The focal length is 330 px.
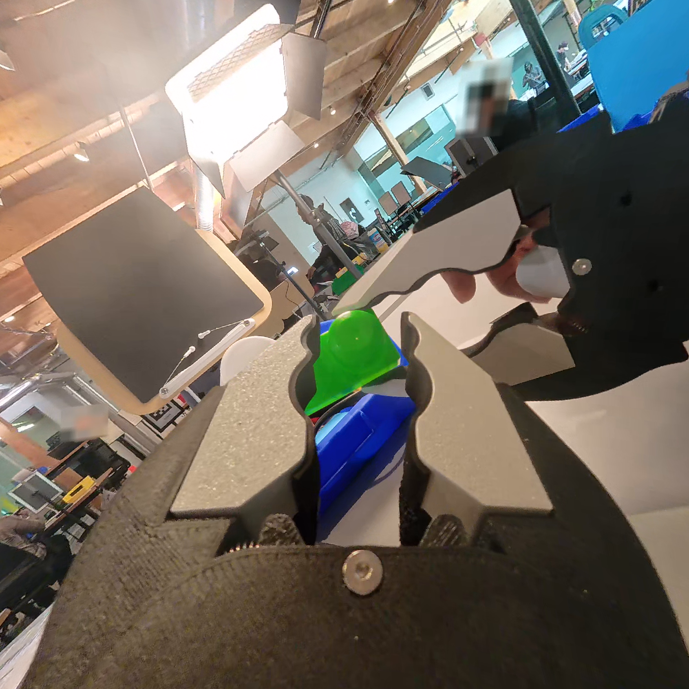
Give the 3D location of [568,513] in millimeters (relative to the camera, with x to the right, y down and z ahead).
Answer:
(42, 32, 59)

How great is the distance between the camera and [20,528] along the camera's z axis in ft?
9.960

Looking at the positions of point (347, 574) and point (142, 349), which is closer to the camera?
point (347, 574)

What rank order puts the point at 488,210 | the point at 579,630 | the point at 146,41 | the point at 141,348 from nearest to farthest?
the point at 579,630 < the point at 488,210 < the point at 141,348 < the point at 146,41

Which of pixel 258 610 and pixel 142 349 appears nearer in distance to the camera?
pixel 258 610

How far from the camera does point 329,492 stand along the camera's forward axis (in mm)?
272

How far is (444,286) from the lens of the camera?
1.819 feet

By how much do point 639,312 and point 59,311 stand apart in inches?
32.10

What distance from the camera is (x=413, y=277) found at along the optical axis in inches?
5.73

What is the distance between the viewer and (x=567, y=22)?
4.303 metres

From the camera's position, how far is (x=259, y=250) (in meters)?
1.832

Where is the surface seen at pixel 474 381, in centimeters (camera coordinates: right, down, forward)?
(3.8, 1.1, 9.2)

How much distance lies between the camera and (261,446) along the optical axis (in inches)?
3.00

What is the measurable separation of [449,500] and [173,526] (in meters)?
0.053

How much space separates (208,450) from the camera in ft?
0.249

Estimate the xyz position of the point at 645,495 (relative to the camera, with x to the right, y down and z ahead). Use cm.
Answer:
(13.0, 6.5, 13.4)

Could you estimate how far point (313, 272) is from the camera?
3604mm

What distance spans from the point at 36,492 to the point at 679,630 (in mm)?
4471

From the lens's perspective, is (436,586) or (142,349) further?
(142,349)

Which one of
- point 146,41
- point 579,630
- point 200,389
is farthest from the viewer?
point 146,41

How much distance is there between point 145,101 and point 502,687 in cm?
420.6

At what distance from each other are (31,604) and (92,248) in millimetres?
4142

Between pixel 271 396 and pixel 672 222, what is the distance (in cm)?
13.6
